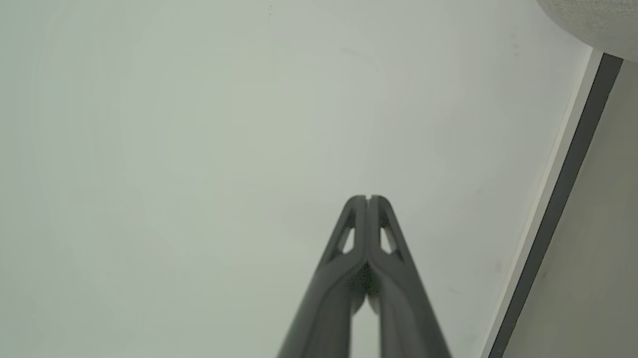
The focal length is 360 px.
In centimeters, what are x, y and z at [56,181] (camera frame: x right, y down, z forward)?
(-49.8, 0.6, 74.1)

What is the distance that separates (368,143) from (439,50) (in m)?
0.203

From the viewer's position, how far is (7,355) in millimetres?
982

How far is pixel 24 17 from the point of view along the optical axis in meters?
0.607

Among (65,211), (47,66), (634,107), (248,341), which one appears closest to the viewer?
(634,107)

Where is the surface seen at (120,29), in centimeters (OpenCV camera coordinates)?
(-31.2, -23.6, 60.6)

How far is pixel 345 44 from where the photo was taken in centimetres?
58.5

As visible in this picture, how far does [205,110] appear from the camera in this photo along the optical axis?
657 mm

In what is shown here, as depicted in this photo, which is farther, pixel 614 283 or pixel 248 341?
pixel 248 341

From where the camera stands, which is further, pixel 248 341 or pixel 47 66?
pixel 248 341

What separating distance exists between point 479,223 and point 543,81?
31.0 cm

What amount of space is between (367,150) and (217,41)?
12.14 inches

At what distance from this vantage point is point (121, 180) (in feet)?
2.400

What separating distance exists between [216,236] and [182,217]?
76 millimetres

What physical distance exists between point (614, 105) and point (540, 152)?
0.494 ft

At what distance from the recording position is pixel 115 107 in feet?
2.188

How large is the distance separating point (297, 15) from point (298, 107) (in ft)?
0.488

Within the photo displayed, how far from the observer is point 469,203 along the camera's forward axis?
70.2 centimetres

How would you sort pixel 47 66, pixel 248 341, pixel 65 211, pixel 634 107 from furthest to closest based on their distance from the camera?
pixel 248 341
pixel 65 211
pixel 47 66
pixel 634 107

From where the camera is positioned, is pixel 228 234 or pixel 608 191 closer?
pixel 608 191

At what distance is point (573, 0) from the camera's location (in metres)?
0.255

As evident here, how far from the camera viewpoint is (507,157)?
2.140 feet

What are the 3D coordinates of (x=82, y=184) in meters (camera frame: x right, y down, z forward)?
(-0.451, 0.010, 0.741)
